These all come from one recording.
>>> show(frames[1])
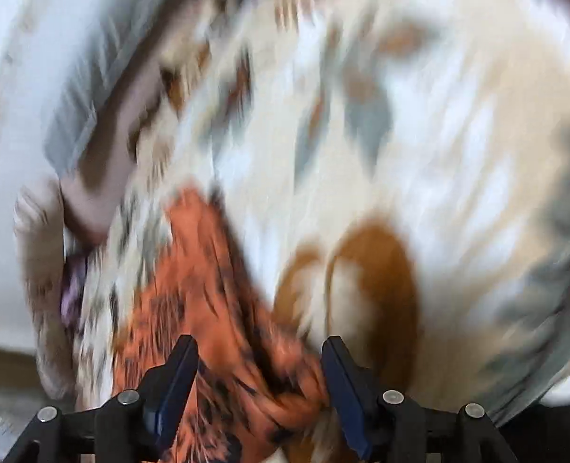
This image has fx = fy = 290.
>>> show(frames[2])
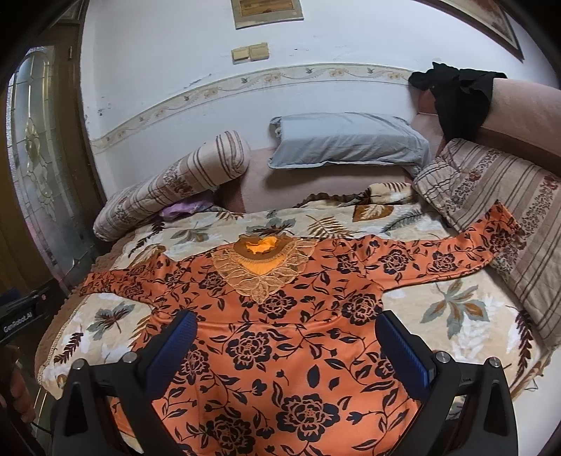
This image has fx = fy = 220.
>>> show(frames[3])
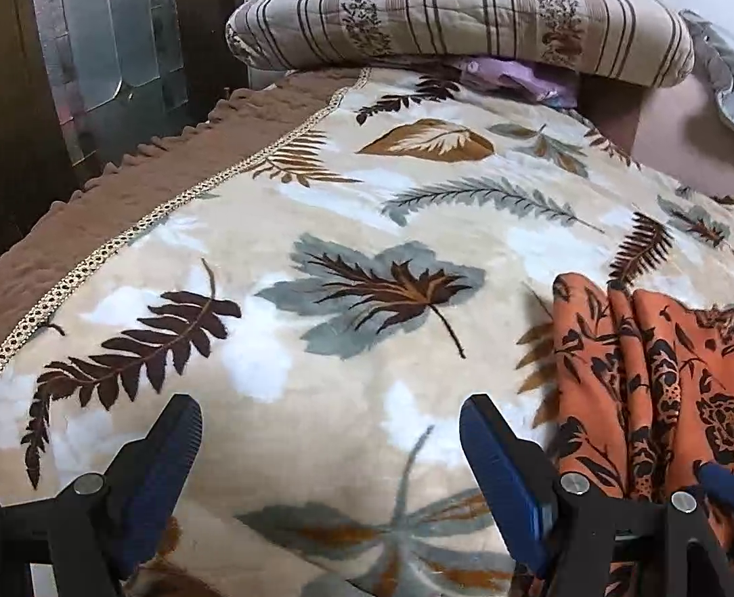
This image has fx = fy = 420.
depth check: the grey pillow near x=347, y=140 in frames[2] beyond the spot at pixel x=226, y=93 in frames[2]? No
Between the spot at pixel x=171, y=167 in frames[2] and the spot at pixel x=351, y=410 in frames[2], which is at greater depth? The spot at pixel x=171, y=167 in frames[2]
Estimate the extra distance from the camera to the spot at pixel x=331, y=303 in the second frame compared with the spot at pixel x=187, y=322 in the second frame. Around 0.270 m
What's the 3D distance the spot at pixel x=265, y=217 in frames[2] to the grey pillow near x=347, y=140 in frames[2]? Around 0.376 m
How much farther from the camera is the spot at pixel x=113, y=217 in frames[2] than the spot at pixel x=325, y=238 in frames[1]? 0.477 m
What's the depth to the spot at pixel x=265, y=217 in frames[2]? Around 0.710 m
